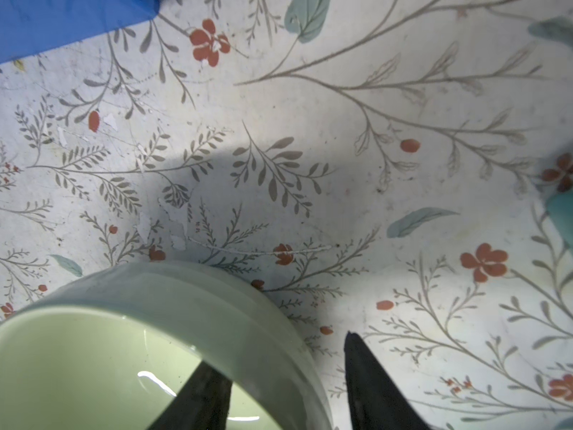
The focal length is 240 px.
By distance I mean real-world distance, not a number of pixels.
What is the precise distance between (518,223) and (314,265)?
95 millimetres

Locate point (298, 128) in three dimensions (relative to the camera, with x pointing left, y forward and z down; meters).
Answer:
(-0.006, 0.115, -0.039)

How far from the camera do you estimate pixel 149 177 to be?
139 mm

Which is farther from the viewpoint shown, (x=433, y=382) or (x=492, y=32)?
(x=433, y=382)

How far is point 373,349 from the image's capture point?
0.457 feet

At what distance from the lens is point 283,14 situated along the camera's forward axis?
0.103 metres

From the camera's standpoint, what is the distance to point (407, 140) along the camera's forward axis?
0.349ft

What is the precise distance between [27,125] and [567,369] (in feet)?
1.050

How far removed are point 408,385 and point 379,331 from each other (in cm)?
3.7

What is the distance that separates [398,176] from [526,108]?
5.3 cm

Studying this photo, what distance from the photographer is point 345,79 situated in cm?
10.5

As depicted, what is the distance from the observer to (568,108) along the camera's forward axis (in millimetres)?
92

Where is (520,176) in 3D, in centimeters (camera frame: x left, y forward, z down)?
(-10.1, 10.1, -1.6)

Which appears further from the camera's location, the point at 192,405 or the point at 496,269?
the point at 496,269

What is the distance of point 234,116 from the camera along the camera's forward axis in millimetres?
120

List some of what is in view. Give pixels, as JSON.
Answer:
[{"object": "pale green bowl", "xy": [108, 353]}]

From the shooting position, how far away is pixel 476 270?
0.379 feet

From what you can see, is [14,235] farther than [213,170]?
Yes
